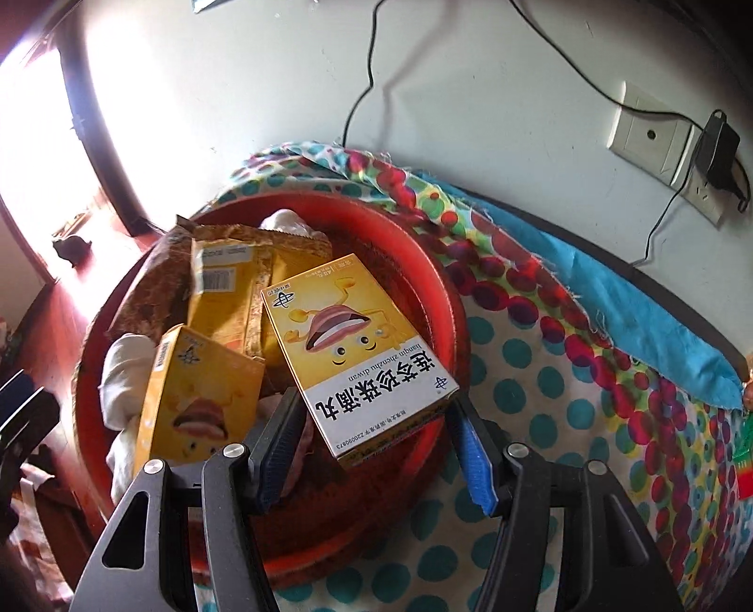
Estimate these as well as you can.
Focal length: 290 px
(1) What distance separates the yellow box located at (370, 379) from the camera? (Unit: m)
Solution: 0.101
(2) Grasp planning: width of the yellow box located at (370, 379)? (Unit: m)
Solution: 0.049
